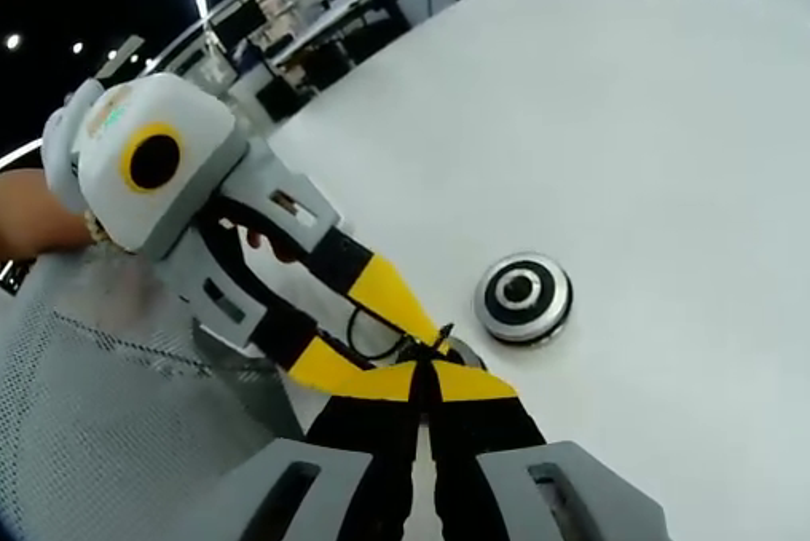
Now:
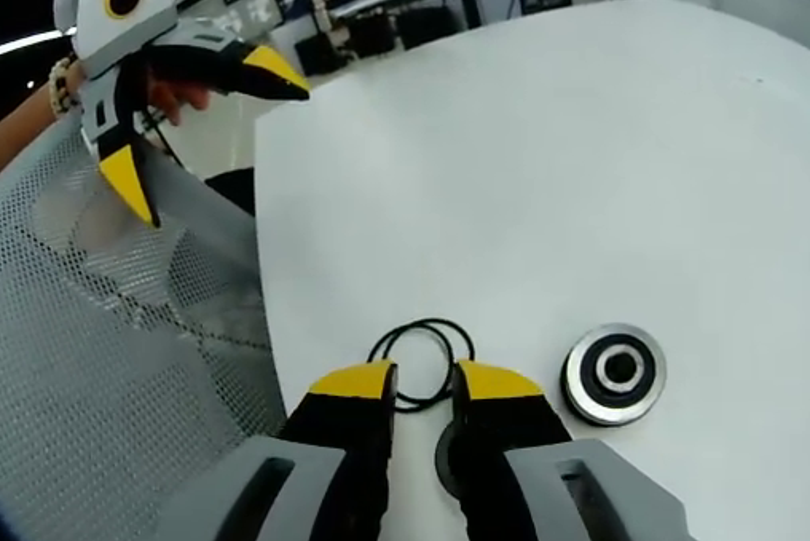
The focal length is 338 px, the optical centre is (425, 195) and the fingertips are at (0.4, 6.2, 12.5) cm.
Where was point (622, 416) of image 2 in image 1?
[532, 330]
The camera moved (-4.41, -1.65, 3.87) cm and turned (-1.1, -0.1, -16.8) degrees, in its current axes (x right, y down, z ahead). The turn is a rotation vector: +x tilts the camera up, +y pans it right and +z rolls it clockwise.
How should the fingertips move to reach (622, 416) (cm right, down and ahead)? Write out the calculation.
In image 1: (532, 330)
Lens distortion: too large to triangulate
Depth ≈ 8.5 cm
Right of the camera ≈ 6.9 cm
Down from the camera ≈ 7.7 cm
From the fingertips = (right, down, depth) − fingertips = (6.9, 7.7, 8.5) − (0.4, 6.2, 12.5) = (6.5, 1.5, -4.0) cm
Between the fingers? no
